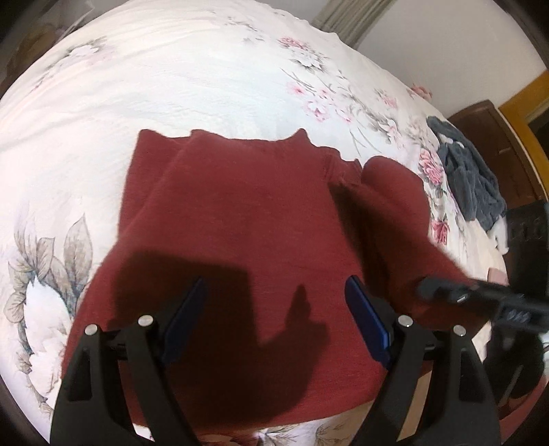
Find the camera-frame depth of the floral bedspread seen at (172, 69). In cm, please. Approximately 24.4 cm.
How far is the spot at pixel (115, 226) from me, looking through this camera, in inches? 5.4 in from the camera.
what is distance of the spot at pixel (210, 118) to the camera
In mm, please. Estimated at 241 mm.
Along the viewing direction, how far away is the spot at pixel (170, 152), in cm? 17.4 cm or so.
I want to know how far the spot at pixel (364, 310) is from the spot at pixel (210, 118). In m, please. approx 0.268 m
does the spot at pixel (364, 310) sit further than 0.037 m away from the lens Yep
